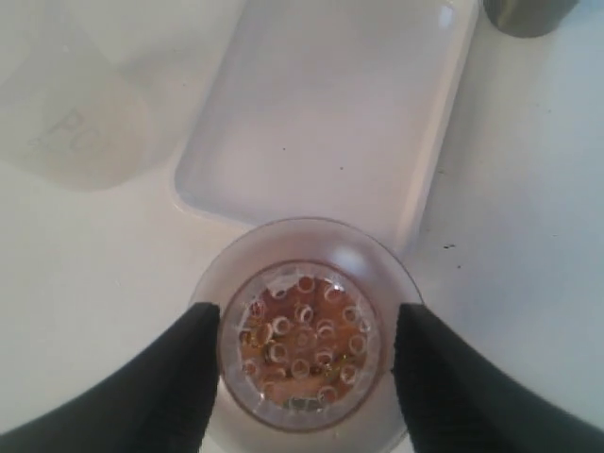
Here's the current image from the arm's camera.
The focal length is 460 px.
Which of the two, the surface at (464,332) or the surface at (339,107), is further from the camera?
the surface at (339,107)
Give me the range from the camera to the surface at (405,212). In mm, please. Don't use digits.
three hundred thirty-three millimetres
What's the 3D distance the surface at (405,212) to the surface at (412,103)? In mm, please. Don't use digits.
eighty-seven millimetres
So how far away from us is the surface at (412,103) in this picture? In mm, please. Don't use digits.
three hundred fifty-six millimetres
